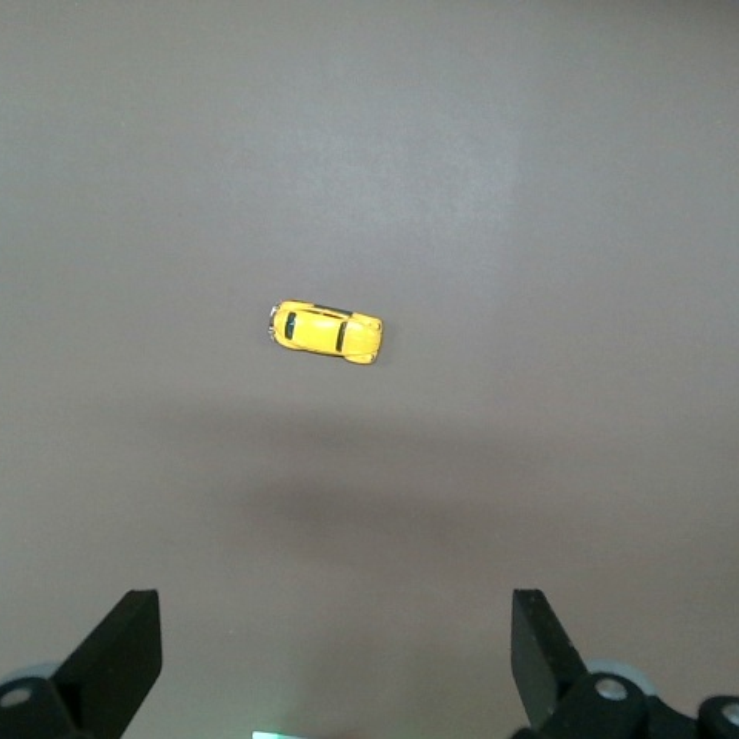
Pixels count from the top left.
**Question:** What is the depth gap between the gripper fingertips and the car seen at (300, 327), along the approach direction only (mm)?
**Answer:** 407 millimeters or so.

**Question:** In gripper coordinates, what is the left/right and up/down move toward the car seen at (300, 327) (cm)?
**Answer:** The gripper should go 6.1 centimeters to the left and 7.3 centimeters up.

